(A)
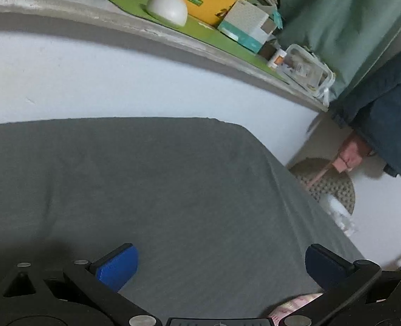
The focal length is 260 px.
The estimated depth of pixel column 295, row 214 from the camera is 19 inches.
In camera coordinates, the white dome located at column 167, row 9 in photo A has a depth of 12 inches.
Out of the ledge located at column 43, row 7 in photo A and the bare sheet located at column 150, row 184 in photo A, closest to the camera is the ledge.
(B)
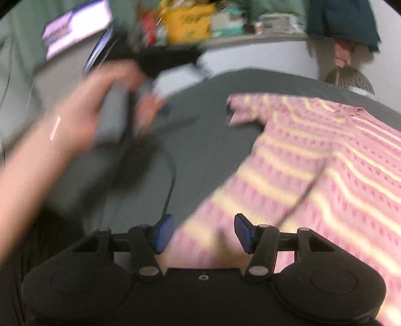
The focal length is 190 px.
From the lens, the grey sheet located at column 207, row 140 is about 15 inches away.
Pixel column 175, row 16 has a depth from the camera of 29 inches.
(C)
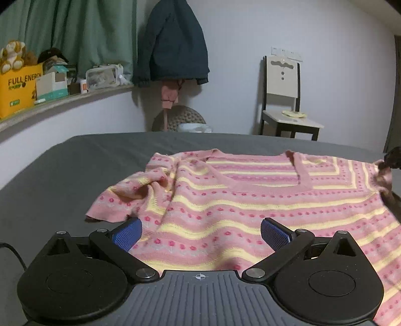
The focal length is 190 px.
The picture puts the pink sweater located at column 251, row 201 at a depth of 11 inches.
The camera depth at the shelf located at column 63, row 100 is 19 inches.
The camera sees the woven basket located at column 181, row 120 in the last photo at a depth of 62 inches.
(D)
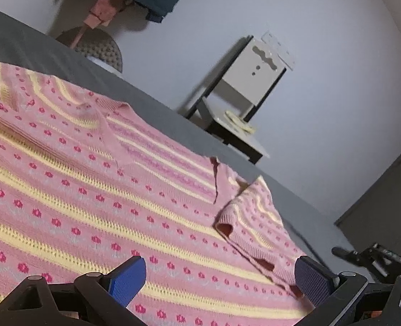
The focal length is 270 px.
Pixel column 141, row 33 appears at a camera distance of 57 inches.
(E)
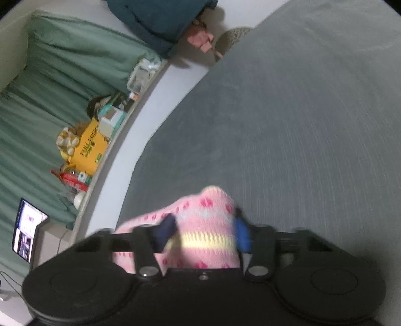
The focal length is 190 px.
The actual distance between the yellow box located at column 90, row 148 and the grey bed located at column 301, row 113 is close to 45 inches.
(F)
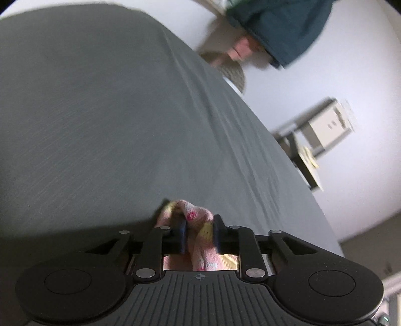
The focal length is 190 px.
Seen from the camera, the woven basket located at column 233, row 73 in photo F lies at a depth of 52 inches.
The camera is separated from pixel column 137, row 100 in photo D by 19 inches.
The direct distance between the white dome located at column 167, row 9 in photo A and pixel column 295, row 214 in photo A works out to 16 inches.
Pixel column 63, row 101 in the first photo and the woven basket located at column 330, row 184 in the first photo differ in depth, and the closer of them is pixel column 63, row 101 in the first photo.
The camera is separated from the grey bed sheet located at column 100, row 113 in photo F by 6 inches.
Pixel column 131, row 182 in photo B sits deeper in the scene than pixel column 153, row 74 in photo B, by 4 inches.
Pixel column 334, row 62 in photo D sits 70 inches from the camera.
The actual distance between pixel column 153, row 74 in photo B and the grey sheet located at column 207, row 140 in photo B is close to 8 inches.
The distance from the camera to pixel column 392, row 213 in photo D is 89 inches.
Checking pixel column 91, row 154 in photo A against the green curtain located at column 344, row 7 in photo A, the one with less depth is pixel column 91, row 154 in photo A.
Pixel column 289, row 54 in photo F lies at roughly 36 inches from the camera.
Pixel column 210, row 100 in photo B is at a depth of 21 inches.
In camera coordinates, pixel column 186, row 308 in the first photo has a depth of 8 inches.
